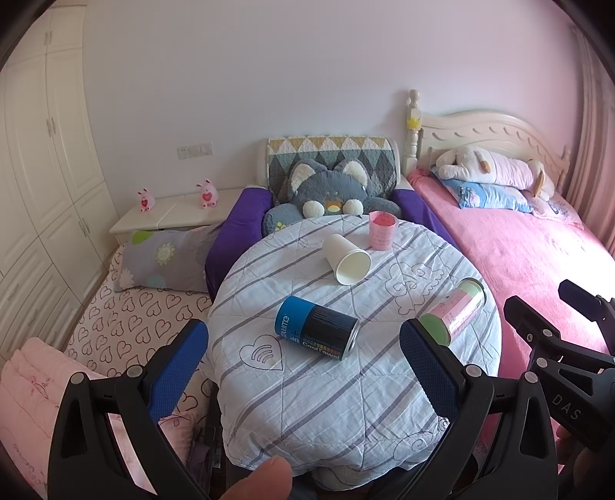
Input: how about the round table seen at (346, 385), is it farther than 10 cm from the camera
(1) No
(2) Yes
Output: (2)
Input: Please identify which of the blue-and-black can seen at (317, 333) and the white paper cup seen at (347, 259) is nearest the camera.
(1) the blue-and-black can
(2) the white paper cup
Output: (1)
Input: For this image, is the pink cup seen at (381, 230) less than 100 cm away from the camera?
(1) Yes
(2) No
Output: (1)
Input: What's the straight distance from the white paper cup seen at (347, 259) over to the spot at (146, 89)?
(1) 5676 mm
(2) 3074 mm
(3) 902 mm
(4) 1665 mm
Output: (4)
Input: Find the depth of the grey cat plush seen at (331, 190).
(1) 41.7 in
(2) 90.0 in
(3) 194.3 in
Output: (1)
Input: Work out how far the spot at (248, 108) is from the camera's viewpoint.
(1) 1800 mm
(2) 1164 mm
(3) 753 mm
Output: (2)
